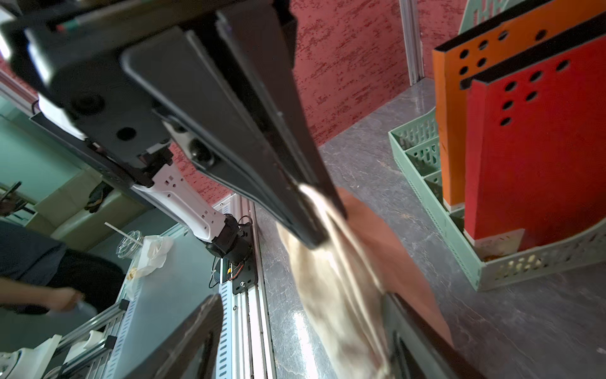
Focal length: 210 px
- Does the camera see the point at (462, 118) at a greater distance than the point at (183, 108)? Write 1 for yes and 0 for no.
- 1
- Guess how far the point at (291, 342) is from the lens. Roughly is fine. Tell me briefly.
- Looks like 16 inches.
- Guess how far the point at (197, 347) is from the lens. Roughly is fine. Answer in a sentence.
- The camera is 3 inches from the point at (197, 347).
- How far does the camera sit from the point at (433, 218)? Roughly is fine. Answer in a sentence.
- The point at (433, 218) sits about 16 inches away.
- Distance between the point at (197, 347) and the point at (462, 118) please
Roughly is fine. Tell me briefly.
- 12 inches or so.
- Which is at less depth: the point at (168, 312) or the point at (447, 345)? Answer in a sentence.
- That's the point at (447, 345).
